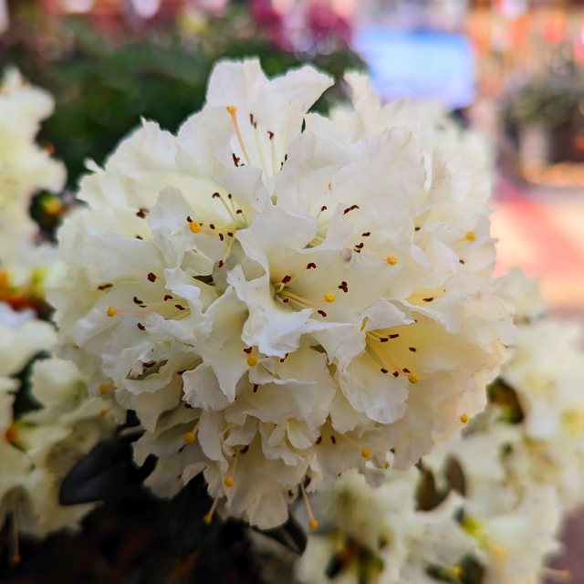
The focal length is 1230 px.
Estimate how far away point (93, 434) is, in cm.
47.0
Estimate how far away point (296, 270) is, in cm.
37.9
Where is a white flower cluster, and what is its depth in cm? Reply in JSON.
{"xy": [284, 290], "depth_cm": 38.4}
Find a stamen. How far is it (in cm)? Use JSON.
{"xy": [238, 131], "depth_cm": 39.1}
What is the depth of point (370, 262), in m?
0.368
